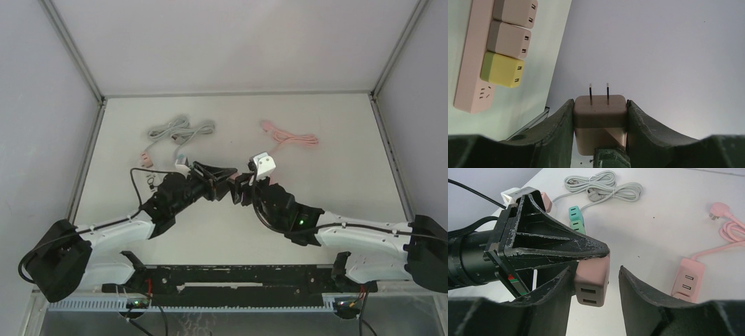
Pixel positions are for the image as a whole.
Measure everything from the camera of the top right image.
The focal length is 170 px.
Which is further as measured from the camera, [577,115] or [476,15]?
[476,15]

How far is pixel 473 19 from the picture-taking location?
0.749 ft

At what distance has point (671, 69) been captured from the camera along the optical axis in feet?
2.423

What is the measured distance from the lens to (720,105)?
739 millimetres

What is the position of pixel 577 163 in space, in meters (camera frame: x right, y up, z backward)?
(-0.049, -0.211, -0.466)

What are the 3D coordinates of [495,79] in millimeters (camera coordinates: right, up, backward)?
(-136, 6, -238)

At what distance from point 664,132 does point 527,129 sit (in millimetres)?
557

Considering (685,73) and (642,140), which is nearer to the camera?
(642,140)

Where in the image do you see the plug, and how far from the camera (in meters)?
[601, 114], 0.125 meters

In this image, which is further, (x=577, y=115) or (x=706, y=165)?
(x=577, y=115)

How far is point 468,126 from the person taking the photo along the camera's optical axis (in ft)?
0.942

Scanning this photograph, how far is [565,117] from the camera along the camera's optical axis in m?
0.103

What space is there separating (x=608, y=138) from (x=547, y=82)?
576 mm

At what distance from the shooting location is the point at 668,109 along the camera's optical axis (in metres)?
0.756

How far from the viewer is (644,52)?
0.738 metres

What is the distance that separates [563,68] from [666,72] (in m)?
0.446

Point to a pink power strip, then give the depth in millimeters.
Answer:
[470, 65], 236 millimeters

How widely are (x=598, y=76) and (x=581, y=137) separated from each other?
0.627 meters

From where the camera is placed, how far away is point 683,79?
74.0 centimetres
